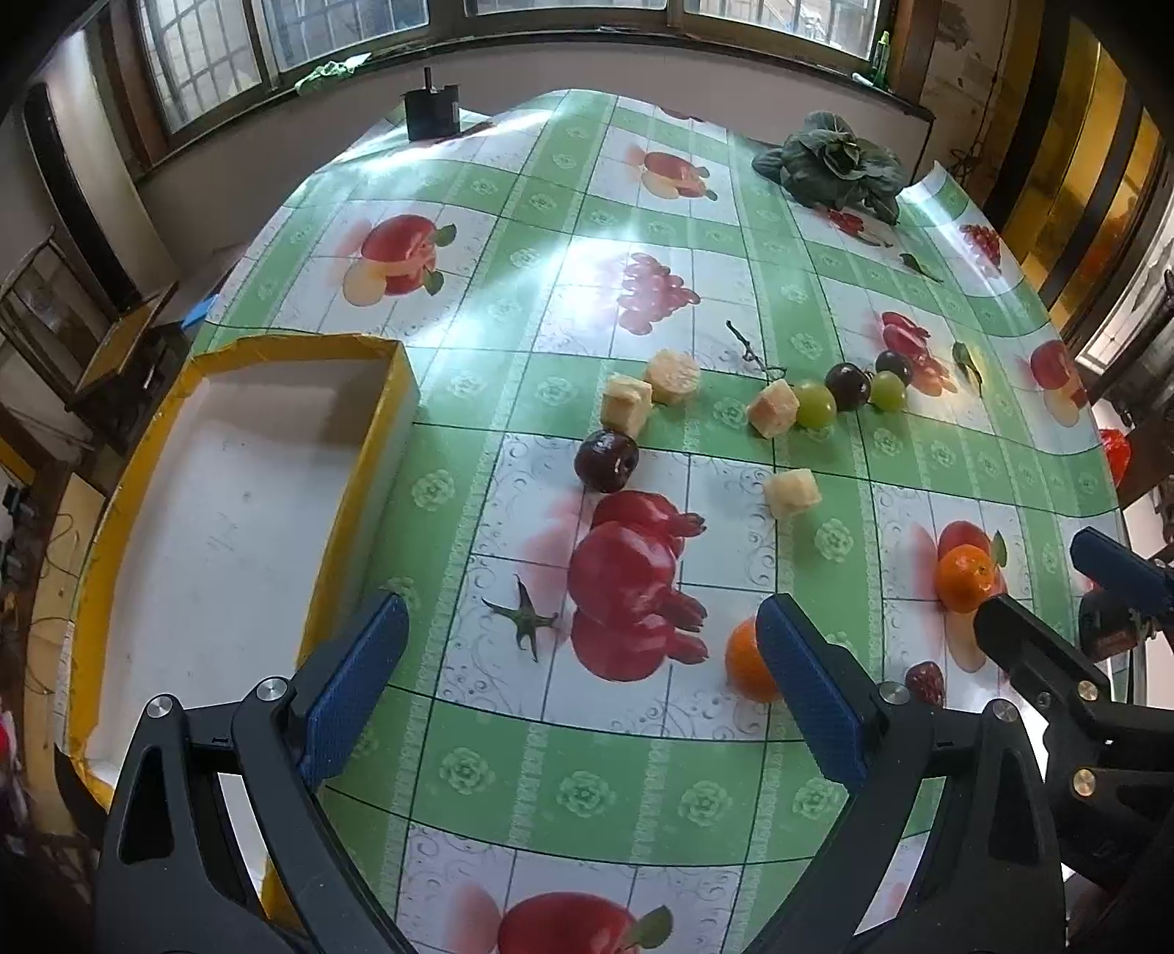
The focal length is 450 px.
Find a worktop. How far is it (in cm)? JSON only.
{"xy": [588, 793], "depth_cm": 14.9}
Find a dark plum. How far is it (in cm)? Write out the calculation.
Pixel: (606, 461)
Opposite edges: (591, 490), (619, 434)
Apparent size = sqrt((619 - 591)^2 + (490 - 434)^2) = 63 px
True size: about 2.9 cm
Distance from the camera = focal length * true size / apparent size = 450 * 2.9 / 63 = 20.7 cm
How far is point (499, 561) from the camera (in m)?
0.199
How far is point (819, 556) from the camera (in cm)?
19.7
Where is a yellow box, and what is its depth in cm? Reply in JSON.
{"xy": [221, 470], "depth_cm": 21.4}
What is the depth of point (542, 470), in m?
0.222
